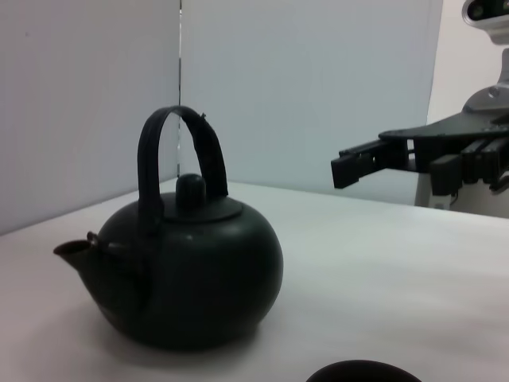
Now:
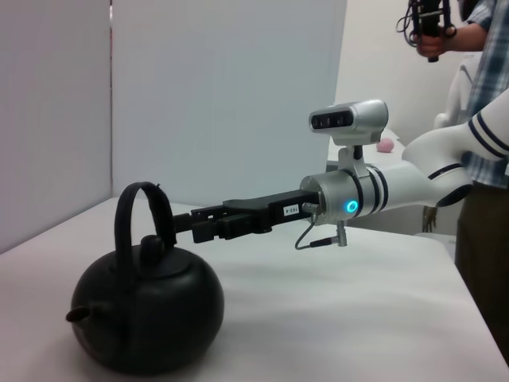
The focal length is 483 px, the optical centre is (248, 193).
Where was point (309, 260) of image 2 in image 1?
[401, 243]
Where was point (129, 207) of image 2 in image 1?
[157, 130]
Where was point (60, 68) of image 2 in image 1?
[119, 28]
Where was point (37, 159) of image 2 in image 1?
[93, 125]
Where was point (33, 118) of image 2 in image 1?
[89, 78]
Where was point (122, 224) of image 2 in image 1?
[147, 145]
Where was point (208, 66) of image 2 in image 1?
[282, 28]
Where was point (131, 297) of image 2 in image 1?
[157, 241]
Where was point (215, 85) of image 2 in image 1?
[290, 50]
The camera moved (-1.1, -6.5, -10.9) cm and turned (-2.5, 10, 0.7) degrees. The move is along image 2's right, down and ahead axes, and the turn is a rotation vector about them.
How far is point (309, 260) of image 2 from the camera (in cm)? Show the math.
In image 1: (401, 243)
Lens distortion: small
Without the rotation = (401, 243) rotated by (2.5, -10, -0.7) degrees = (312, 219)
Parallax in y = 219 - 260 = -41 px
Pixels from centre = 219 - 193 = 26 px
Depth = (focal length · move down - pixels from centre · move ahead) / parallax = (483 · (-6.5) - 26 · (-10.9)) / (-41) = (-3139.5 - (-283.4)) / (-41) = -2856.1 / (-41) = 69.7 cm
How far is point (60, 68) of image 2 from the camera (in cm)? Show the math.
In image 1: (119, 28)
Lens distortion: small
Without the rotation = (119, 28) rotated by (2.5, -10, -0.7) degrees = (18, -6)
Parallax in y = -6 - 68 = -74 px
Pixels from centre = -6 - 193 = -199 px
Depth = (focal length · move down - pixels from centre · move ahead) / parallax = (483 · (-6.5) - (-199) · (-10.9)) / (-74) = (-3139.5 - 2169.1) / (-74) = -5308.6 / (-74) = 71.7 cm
